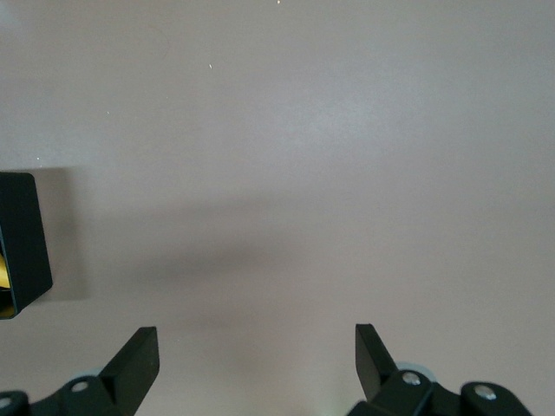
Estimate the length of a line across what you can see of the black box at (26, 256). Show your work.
Real size ≈ 22.6 cm
Edge pixels: (26, 173), (26, 306)
Size in the image = 306 − 173 = 133 px
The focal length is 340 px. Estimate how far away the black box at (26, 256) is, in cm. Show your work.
Depth = focal length × real size ÷ size in the image = 340 × 22.6 ÷ 133 = 57.8 cm
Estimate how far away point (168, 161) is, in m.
0.594
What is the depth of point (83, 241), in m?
0.622
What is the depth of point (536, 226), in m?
0.600
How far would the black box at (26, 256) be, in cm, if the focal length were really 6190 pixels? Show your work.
Depth = focal length × real size ÷ size in the image = 6190 × 22.6 ÷ 133 = 1051.8 cm
